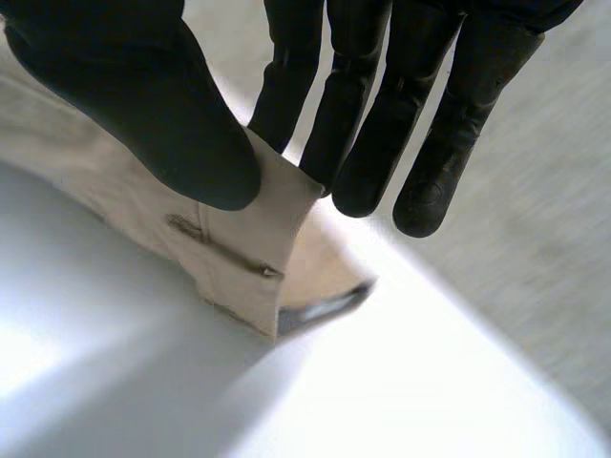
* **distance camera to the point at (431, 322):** 52 centimeters
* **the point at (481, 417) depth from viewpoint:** 41 centimeters
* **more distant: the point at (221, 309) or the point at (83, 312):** the point at (221, 309)
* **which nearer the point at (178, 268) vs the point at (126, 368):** the point at (126, 368)
